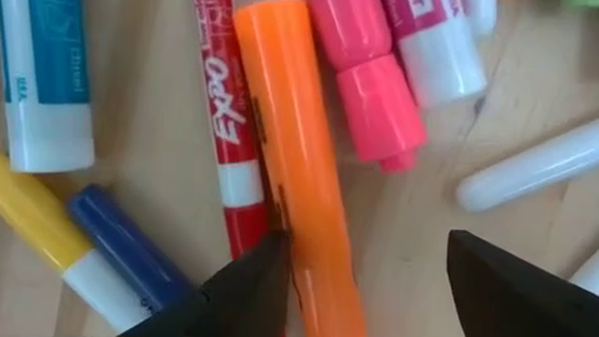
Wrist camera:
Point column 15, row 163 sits 10.4cm from the camera.
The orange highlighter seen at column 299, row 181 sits 10.5cm from the camera.
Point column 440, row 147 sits 11.9cm from the camera.
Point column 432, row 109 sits 11.8cm from the camera.
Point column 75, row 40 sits 10.5cm from the camera.
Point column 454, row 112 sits 11.8cm from the camera.
